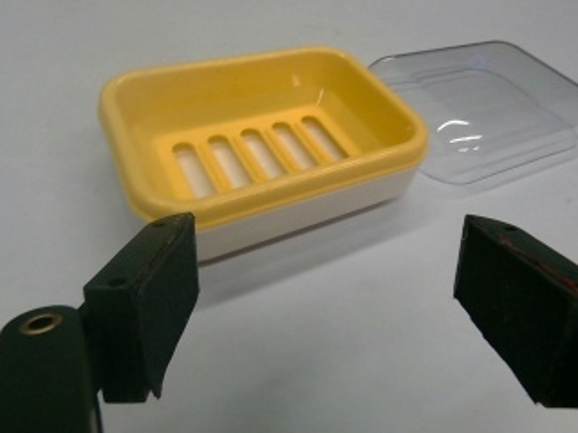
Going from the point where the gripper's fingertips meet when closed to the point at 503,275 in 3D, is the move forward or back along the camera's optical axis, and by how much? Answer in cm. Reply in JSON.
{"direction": "back", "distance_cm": 3.3}

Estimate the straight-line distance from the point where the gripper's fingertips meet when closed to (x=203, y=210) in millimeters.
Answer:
43

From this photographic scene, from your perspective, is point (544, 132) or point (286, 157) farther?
point (544, 132)

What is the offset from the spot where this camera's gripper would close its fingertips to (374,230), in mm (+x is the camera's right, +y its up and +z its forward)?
(30, 1, 67)

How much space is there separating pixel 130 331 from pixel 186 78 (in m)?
0.15

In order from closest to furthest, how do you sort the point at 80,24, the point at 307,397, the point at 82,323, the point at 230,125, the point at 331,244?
the point at 82,323, the point at 307,397, the point at 331,244, the point at 230,125, the point at 80,24

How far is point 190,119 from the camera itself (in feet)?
0.64

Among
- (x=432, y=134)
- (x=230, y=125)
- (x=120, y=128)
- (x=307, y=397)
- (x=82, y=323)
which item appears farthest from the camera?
(x=432, y=134)

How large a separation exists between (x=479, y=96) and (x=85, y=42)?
0.876 feet

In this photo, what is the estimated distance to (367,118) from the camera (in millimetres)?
201

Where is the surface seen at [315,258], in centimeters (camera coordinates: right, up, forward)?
(1.1, -1.8, 16.6)

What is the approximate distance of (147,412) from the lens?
0.400ft

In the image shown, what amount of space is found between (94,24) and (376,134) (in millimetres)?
215

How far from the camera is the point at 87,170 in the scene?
0.18 meters

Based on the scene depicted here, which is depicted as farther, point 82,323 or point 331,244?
point 331,244

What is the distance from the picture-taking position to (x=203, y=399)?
0.13m

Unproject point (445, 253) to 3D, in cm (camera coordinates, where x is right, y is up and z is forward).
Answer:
(7.0, -1.7, 17.6)

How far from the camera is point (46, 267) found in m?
0.15

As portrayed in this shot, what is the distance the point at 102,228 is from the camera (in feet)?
0.54

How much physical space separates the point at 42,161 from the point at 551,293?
203 millimetres

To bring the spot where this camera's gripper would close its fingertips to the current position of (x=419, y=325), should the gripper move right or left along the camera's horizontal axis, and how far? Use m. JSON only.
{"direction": "right", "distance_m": 0.041}

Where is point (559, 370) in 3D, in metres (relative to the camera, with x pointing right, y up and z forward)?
(0.047, -0.027, 0.068)

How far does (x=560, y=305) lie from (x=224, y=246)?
0.11 metres

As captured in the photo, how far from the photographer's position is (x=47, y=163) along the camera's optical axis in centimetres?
18.3

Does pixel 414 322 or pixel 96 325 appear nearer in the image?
pixel 96 325

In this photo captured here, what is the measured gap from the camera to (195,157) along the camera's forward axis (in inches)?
7.42

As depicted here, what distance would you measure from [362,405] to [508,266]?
77 millimetres
